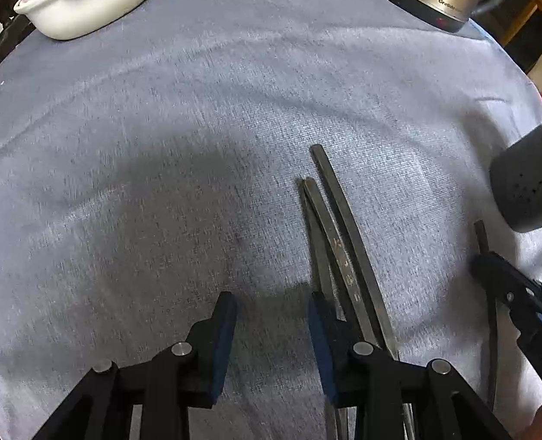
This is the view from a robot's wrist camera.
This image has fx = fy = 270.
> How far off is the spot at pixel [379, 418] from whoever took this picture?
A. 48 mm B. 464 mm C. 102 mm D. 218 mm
A
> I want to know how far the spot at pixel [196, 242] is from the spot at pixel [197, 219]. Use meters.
0.012 m.
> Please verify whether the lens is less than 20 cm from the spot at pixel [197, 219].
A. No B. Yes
B
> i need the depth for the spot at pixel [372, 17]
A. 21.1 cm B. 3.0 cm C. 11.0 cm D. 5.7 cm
A
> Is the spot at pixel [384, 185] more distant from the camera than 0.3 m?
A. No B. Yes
A
